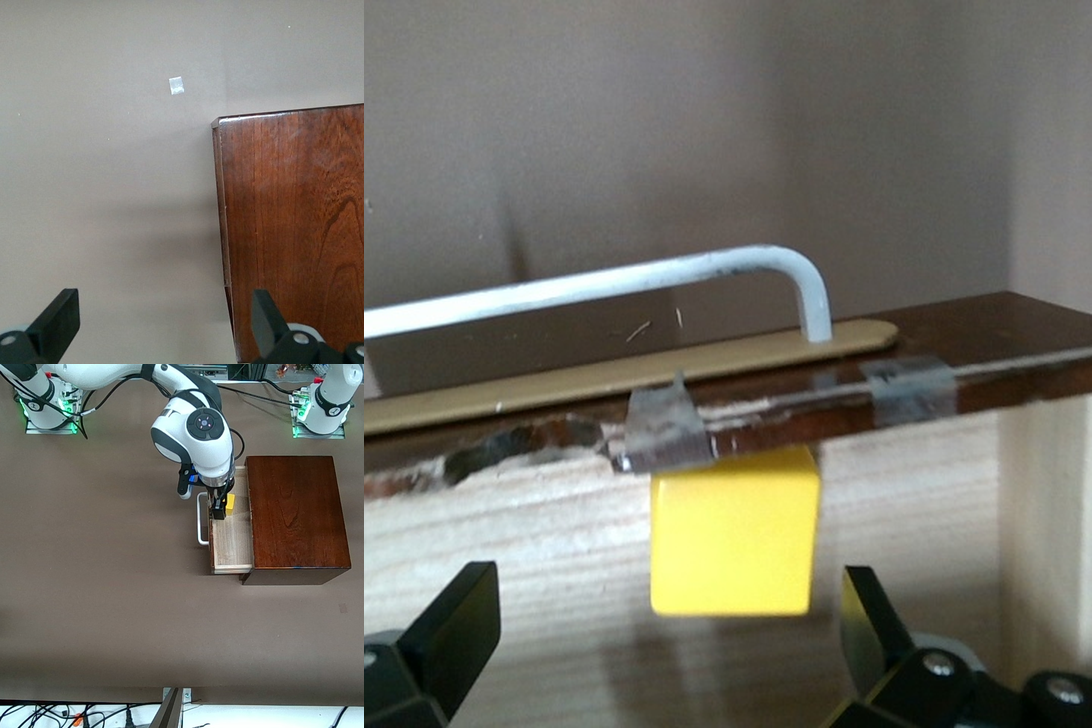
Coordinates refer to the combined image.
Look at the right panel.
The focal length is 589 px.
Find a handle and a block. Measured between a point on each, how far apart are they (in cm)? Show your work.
Handle: at (529, 304), depth ≈ 16.6 cm
Block: at (733, 532), depth ≈ 16.7 cm
Gap across the image ≈ 8.7 cm
Depth gap = 16.7 - 16.6 = 0.1 cm
Distance = √(gap across the image² + depth gap²) = √(8.7² + 0.1²) = 8.7 cm
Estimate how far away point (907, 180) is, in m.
0.305
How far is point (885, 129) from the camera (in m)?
0.296
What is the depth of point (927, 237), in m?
0.315
